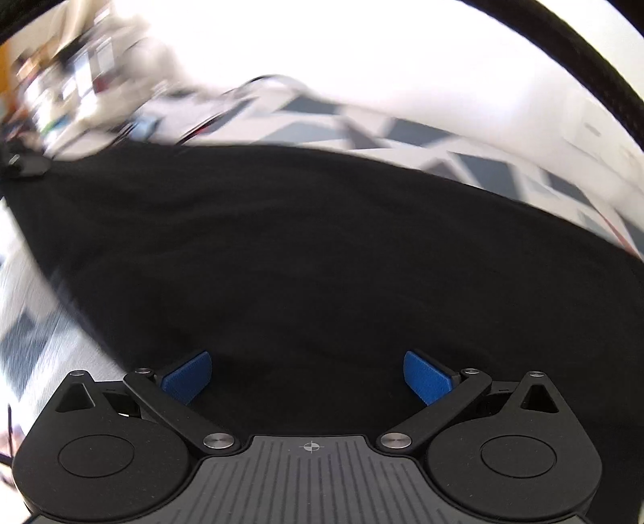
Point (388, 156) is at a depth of 0.363 metres.
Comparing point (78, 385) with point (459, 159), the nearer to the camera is point (78, 385).
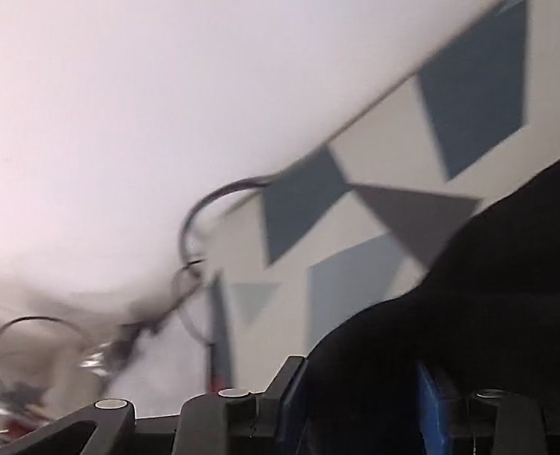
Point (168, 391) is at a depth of 0.551 metres.
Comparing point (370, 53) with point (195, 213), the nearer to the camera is point (370, 53).
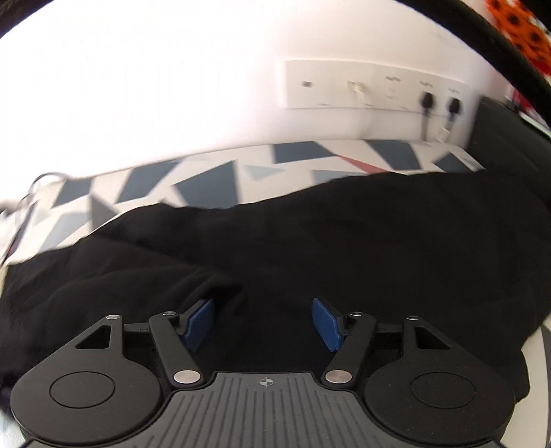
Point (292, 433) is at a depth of 0.039 metres.
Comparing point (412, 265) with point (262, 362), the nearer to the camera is point (262, 362).
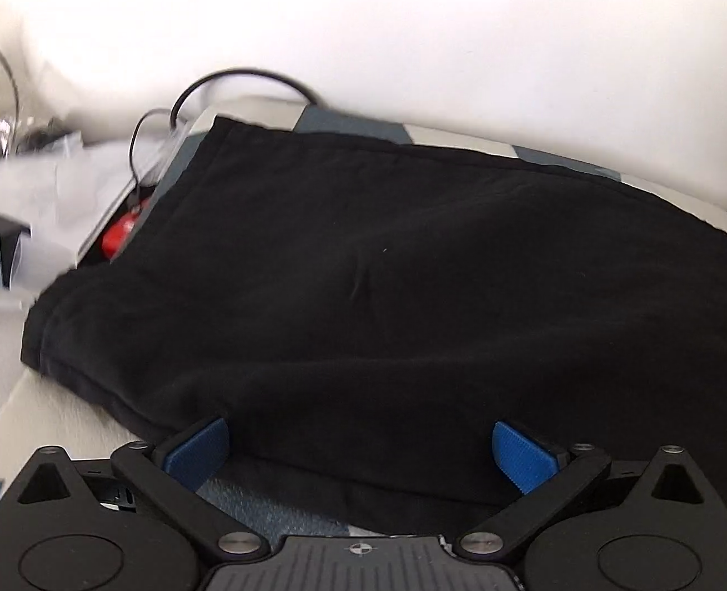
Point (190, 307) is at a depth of 0.199 metres.
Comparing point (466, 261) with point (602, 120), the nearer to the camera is point (466, 261).
